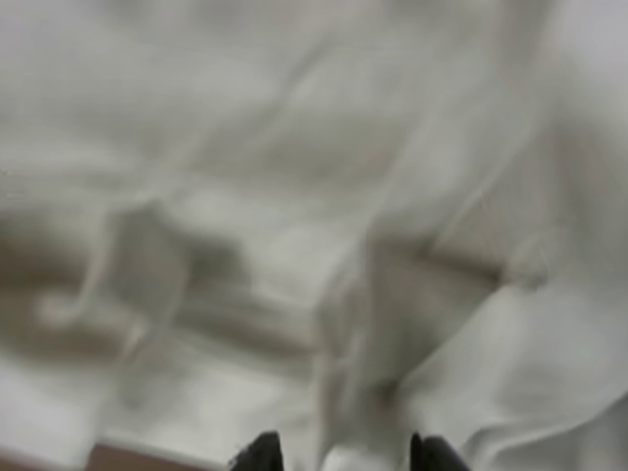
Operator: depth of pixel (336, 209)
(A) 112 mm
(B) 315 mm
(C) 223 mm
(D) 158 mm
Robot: (A)
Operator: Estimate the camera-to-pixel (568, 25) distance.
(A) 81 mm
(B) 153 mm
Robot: (A)
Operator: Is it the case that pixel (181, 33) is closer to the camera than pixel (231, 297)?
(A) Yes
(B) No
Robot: (A)
